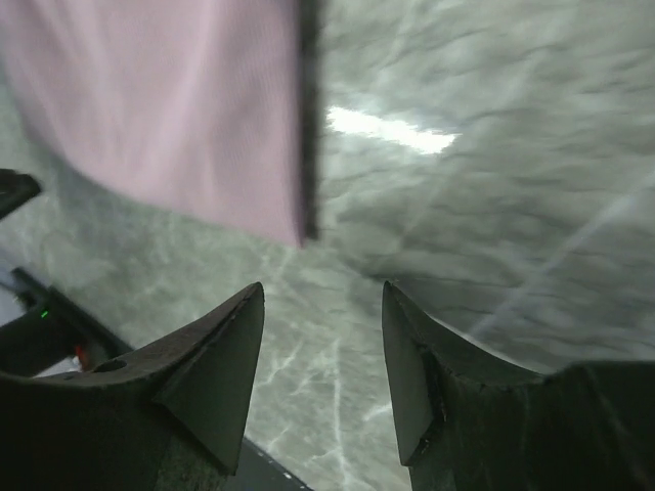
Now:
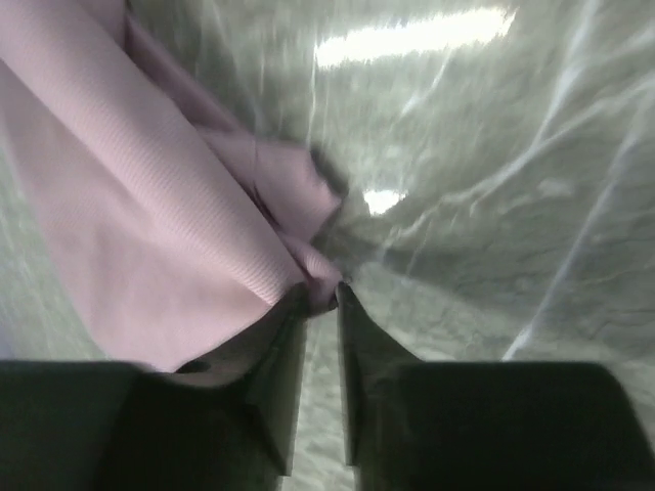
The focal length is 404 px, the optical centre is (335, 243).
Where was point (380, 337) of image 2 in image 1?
on the gripper
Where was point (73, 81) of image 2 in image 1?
out of view
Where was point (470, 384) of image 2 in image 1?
on the gripper
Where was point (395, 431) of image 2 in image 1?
on the gripper
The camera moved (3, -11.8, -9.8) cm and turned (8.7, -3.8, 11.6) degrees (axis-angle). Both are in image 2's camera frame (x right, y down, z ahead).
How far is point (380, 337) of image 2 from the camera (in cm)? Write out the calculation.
Match in image 1: it moves with the camera, so can't triangulate
Depth ≈ 9.4 cm
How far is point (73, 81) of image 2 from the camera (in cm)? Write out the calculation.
Match in image 1: out of view, so can't triangulate
Depth ≈ 14.1 cm
